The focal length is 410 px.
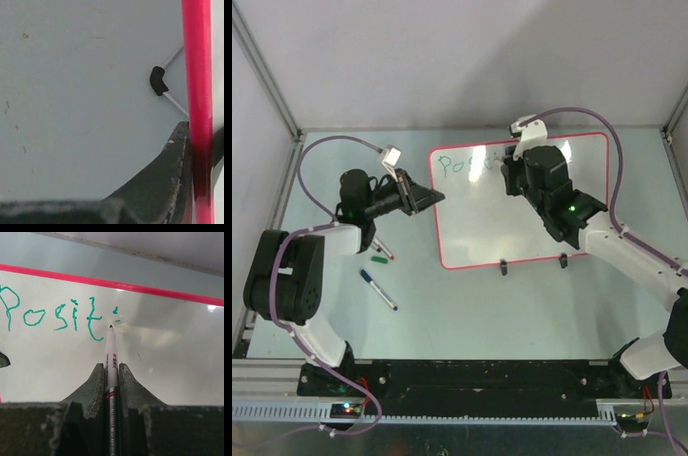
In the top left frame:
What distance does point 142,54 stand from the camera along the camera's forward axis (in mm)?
353

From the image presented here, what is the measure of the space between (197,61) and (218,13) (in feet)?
0.072

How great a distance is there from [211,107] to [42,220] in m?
0.084

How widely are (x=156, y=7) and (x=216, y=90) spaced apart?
0.901ft

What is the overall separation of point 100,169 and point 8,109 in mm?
72

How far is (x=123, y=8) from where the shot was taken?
0.365 meters

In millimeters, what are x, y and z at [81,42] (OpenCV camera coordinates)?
(-23, -56, 333)

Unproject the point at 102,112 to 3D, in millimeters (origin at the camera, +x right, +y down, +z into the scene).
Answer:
(-6, 0, 315)

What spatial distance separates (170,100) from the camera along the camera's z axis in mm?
344

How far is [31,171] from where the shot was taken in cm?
27.8

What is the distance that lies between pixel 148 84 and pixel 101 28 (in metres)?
0.061

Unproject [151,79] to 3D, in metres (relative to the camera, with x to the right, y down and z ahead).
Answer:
(0.033, -0.027, 0.343)

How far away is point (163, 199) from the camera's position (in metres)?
0.079

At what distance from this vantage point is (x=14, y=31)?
31.2cm

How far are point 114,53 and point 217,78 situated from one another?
0.220 meters

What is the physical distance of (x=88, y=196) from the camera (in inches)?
11.27

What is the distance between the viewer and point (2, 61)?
29.9 centimetres

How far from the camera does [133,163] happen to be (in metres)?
0.310
